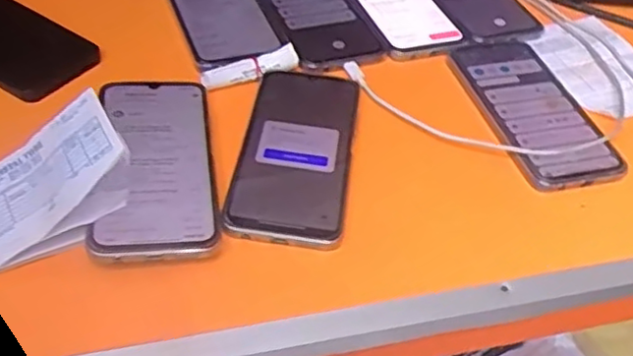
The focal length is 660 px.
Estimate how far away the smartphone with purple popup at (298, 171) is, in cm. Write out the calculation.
Opposite edges: (300, 72), (278, 243)
True span across the line of sight ≈ 12.6 cm
Span in the image = √((300 - 278)² + (243 - 72)²) = 172 px
Depth = focal length · true span / span in the image = 660 · 12.6 / 172 = 48.3 cm
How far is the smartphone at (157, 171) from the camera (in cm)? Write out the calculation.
Opposite edges: (152, 82), (152, 259)
True span across the line of sight ≈ 12.2 cm
Span in the image = 259 - 82 = 177 px
Depth = focal length · true span / span in the image = 660 · 12.2 / 177 = 45.5 cm
